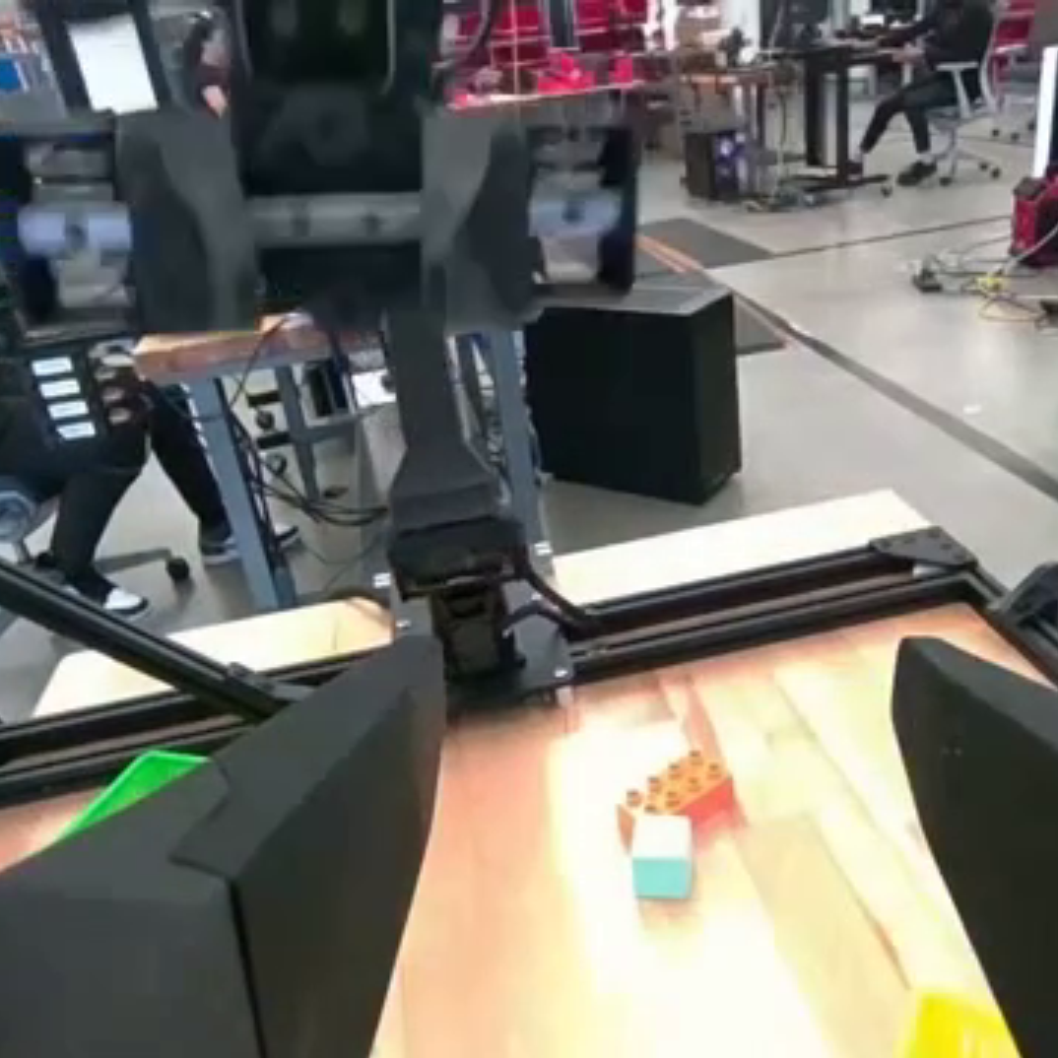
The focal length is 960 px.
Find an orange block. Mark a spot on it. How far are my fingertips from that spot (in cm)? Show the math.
Where the fingertips would meet: at (674, 685), depth ≈ 10.9 cm
Orange block: at (693, 787), depth ≈ 54.2 cm
Ahead = object depth − fingertip depth = 54.2 − 10.9 = 43.3 cm
Right of the fingertips ≈ 5.3 cm
Down from the fingertips ≈ 13.2 cm
Total distance = √(ahead² + right² + down²) = √(43.3² + 5.3² + 13.2²) = 45.6 cm
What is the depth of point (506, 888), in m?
0.520
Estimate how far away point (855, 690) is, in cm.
63.1
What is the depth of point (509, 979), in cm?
46.7
